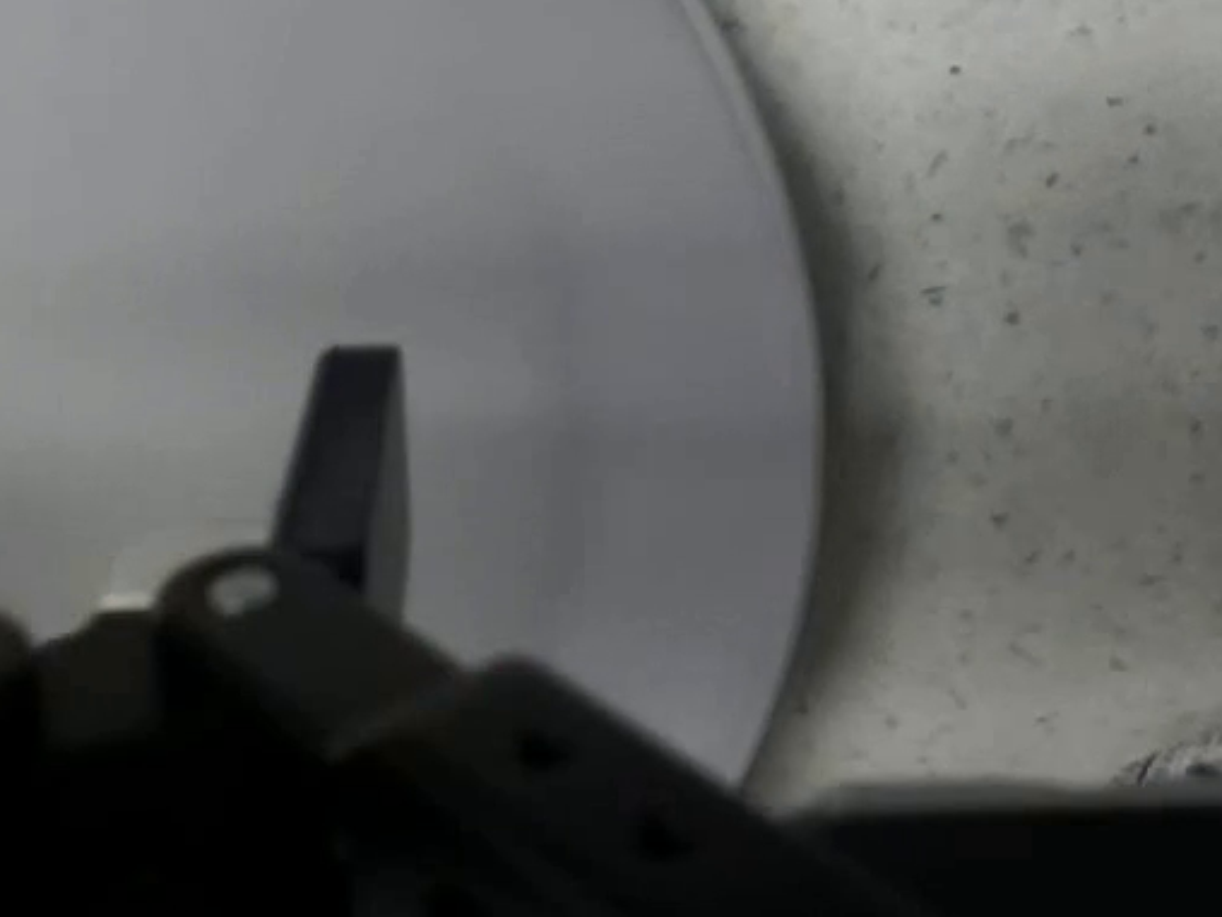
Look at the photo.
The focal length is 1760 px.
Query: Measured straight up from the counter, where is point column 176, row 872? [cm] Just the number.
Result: 15.7
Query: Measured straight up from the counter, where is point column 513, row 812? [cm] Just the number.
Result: 17.9
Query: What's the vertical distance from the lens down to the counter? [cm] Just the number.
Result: 25.2
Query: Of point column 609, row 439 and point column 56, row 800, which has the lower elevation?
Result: point column 609, row 439
